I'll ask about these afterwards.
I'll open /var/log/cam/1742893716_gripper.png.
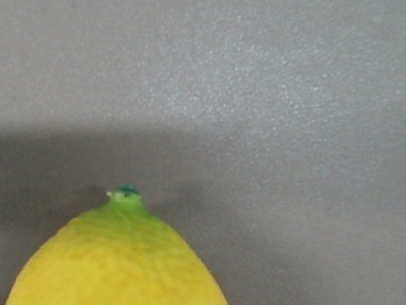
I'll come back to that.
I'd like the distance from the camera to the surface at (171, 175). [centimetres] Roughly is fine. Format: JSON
{"answer_cm": 15}
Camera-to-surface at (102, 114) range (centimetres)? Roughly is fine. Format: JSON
{"answer_cm": 15}
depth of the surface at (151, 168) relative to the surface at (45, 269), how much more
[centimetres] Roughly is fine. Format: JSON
{"answer_cm": 4}
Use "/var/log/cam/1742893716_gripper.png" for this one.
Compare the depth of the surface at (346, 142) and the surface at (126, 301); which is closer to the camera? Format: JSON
{"answer": "surface at (126, 301)"}
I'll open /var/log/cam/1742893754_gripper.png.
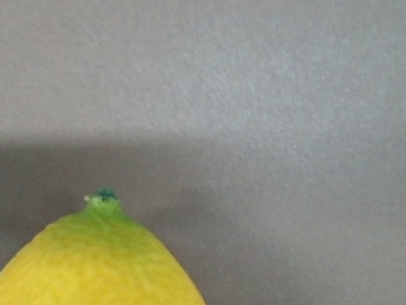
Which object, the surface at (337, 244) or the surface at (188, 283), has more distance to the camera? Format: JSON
{"answer": "surface at (337, 244)"}
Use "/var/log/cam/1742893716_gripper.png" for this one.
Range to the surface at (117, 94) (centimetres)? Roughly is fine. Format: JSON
{"answer_cm": 15}
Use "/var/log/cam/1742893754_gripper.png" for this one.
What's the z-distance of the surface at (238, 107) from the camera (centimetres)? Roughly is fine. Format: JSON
{"answer_cm": 16}
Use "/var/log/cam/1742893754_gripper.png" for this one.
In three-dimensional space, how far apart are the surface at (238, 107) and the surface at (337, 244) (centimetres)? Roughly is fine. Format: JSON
{"answer_cm": 5}
